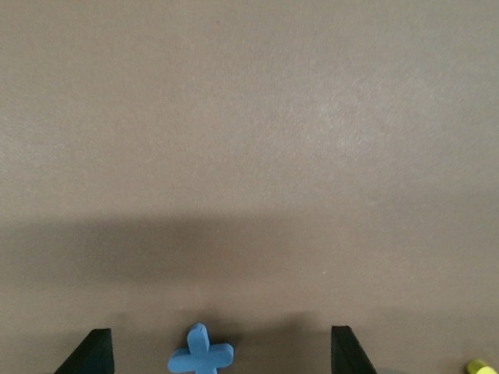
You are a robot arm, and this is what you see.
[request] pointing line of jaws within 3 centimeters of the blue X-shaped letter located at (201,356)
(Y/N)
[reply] Y
